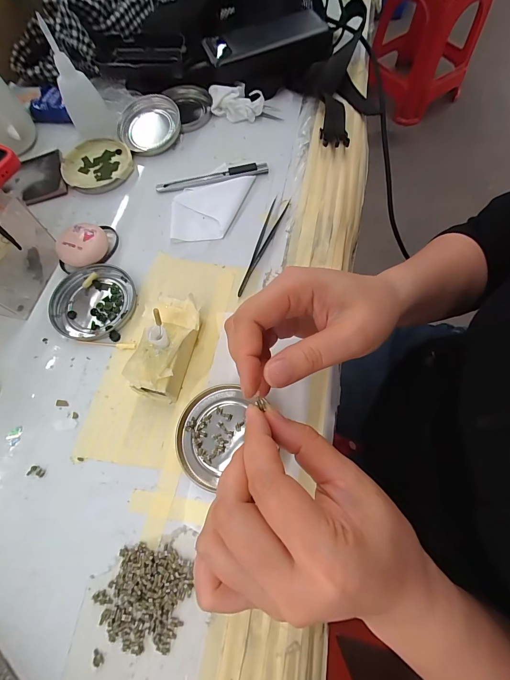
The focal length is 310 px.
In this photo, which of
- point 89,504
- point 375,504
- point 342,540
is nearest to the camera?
point 342,540

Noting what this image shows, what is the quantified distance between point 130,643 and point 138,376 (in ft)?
0.57

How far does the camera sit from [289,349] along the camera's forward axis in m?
0.17

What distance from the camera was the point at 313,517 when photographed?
127mm

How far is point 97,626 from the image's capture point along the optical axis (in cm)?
20.7

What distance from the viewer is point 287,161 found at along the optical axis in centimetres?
36.0

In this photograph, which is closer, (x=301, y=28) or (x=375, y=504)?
(x=375, y=504)

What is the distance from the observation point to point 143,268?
31.4cm

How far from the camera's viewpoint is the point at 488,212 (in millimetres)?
313

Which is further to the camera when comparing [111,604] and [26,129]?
[26,129]

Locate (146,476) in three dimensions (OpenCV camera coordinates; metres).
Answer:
(-0.085, 0.106, 0.241)

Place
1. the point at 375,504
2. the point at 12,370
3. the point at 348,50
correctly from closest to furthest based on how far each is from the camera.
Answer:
the point at 375,504 → the point at 12,370 → the point at 348,50

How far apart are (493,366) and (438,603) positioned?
0.473 feet

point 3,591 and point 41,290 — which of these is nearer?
point 3,591

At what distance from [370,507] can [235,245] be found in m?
0.26

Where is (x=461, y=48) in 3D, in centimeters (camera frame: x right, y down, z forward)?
(96.4, -135.9, 144.5)

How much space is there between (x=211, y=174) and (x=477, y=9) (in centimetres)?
170.3

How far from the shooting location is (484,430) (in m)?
0.20

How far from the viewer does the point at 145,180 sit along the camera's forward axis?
1.166 feet

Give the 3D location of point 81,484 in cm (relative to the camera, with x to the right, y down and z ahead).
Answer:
(-13.5, 11.2, 24.1)

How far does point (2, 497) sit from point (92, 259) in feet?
0.71

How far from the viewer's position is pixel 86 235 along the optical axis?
0.991 feet
